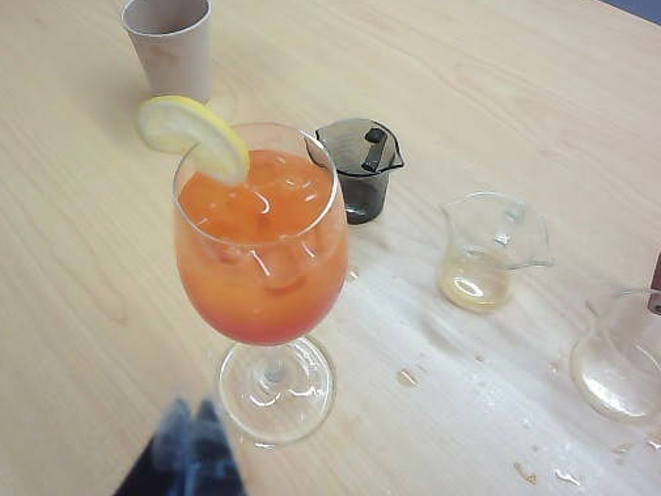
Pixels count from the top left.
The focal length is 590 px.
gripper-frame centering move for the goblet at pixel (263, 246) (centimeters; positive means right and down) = [1.1, 5.5]
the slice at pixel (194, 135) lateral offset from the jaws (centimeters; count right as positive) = -1.7
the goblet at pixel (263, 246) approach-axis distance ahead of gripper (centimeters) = 11.4
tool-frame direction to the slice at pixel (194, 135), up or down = down
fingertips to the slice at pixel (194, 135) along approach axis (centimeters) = 14.7
